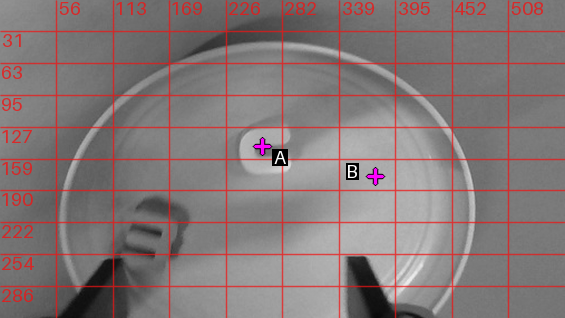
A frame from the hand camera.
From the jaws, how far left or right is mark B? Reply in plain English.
Roughly 0.067 m right for mark B.

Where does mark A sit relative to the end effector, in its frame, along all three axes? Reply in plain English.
Should be 0.010 m right, 0.037 m up and 0.051 m forward.

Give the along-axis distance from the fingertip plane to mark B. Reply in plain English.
Close to 0.057 m.

